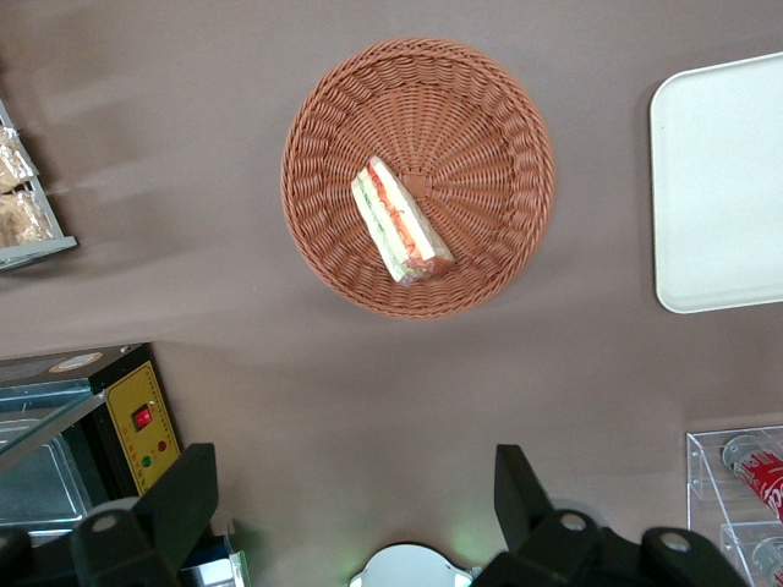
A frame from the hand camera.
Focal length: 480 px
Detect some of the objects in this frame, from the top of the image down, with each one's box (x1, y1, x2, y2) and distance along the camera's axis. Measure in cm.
round wicker basket: [281, 38, 554, 318]; 52.4 cm
white tray: [651, 53, 783, 313]; 50.7 cm
gray display rack: [0, 100, 77, 271]; 54.4 cm
plastic-wrapped bread: [351, 157, 455, 285]; 46.2 cm
plastic-wrapped bread: [0, 191, 54, 248]; 59.0 cm

